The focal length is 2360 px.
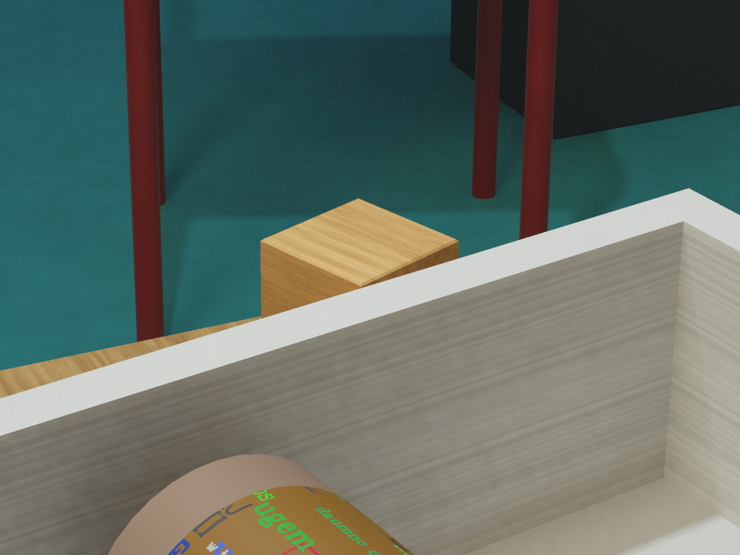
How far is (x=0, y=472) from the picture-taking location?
1.566 feet

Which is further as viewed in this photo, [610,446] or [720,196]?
[720,196]

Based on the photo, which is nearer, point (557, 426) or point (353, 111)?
point (557, 426)

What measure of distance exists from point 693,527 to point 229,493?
150mm

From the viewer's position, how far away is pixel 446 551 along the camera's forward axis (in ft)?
1.846

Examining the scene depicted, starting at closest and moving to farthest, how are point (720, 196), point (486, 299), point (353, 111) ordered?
1. point (486, 299)
2. point (720, 196)
3. point (353, 111)

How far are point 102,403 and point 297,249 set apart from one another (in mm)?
156

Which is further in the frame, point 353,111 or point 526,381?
point 353,111

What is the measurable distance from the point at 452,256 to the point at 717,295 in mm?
99

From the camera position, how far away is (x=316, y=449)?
0.525 metres

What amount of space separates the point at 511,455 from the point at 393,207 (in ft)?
7.013

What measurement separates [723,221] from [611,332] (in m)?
0.038

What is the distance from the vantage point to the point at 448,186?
274.9 cm

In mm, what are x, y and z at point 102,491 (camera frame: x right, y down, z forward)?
(-56, 45, 495)

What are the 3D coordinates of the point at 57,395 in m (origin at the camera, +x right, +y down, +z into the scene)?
(-0.065, 0.024, 0.488)

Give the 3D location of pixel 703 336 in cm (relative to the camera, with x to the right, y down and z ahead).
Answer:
(8.1, 1.4, 57.1)

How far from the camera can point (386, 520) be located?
1.795ft

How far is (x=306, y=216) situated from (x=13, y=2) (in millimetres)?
801

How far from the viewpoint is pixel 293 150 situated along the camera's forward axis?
283.7cm

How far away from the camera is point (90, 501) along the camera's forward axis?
0.494 meters

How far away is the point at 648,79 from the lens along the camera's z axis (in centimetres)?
289.2

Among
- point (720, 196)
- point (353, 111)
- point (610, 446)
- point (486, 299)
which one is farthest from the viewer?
point (353, 111)

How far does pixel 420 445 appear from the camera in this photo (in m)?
0.544
